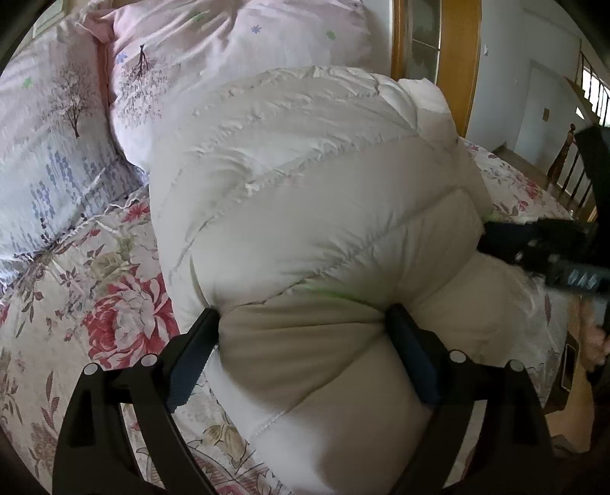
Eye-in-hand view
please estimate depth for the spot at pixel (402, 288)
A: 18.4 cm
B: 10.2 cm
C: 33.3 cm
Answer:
B
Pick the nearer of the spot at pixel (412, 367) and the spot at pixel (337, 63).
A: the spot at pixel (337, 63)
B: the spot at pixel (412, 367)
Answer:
B
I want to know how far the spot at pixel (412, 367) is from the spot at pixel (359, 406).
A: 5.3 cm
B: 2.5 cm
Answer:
B
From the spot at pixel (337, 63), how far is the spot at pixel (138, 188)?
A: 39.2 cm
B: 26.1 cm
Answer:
A
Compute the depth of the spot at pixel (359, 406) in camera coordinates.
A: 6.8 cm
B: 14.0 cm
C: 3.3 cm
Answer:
A
